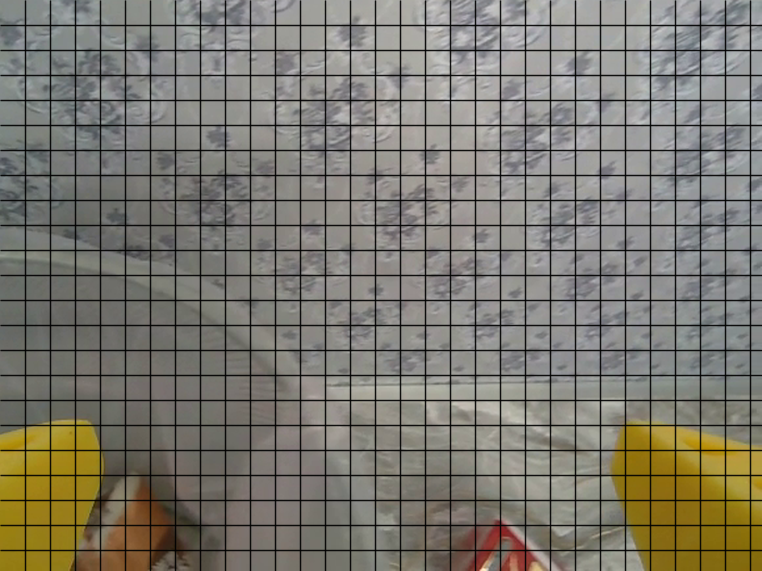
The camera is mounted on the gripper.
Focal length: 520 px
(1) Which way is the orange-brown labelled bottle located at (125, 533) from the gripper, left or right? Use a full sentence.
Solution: For alignment with the orange-brown labelled bottle located at (125, 533), the direction of travel is left.
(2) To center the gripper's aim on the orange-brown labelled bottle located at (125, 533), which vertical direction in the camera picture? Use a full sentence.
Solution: Aiming the end effector at the orange-brown labelled bottle located at (125, 533) requires, in the camera image, a move down.
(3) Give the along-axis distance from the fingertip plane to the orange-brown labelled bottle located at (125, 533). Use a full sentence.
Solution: Along the gripper's pointing direction, the orange-brown labelled bottle located at (125, 533) lies ahead of the fingertips by 5.0 inches.
